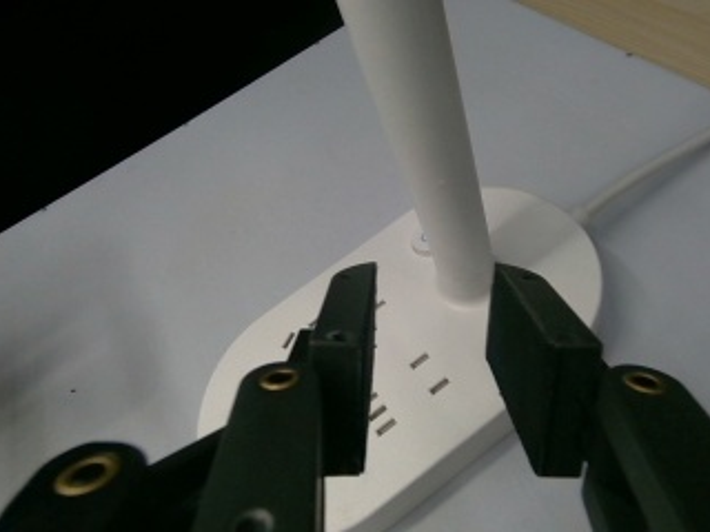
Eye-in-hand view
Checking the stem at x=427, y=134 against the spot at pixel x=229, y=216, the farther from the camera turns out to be the spot at pixel x=229, y=216.
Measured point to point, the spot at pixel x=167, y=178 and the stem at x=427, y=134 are 28.8 cm apart.
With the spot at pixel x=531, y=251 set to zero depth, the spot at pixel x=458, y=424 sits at -2.7 cm.
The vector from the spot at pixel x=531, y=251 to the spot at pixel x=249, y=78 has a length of 35.5 cm.
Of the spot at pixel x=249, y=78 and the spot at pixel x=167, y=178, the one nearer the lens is the spot at pixel x=167, y=178.
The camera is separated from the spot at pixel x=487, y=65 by 31.4 cm.
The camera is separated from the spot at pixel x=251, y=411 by 6.3 cm.
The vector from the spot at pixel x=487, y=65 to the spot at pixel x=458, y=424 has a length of 24.6 cm.
